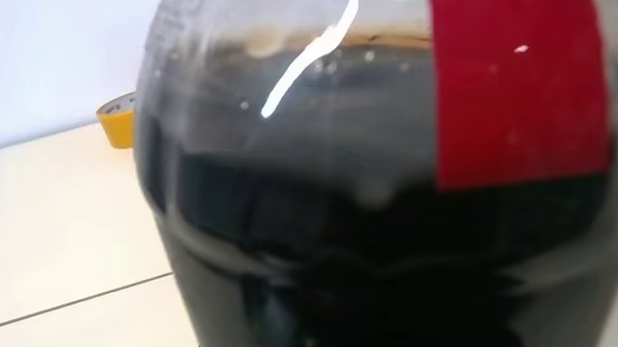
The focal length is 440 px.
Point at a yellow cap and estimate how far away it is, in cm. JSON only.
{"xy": [116, 114], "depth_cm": 40.6}
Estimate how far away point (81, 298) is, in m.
0.238
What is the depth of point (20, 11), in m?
0.473
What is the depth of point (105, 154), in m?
0.426
